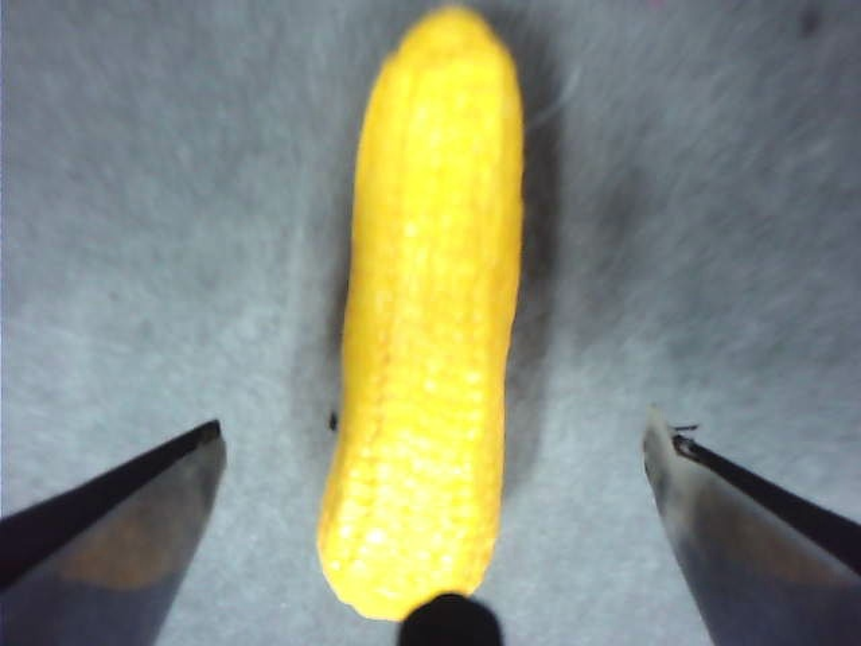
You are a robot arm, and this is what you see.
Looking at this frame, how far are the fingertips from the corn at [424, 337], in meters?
0.023
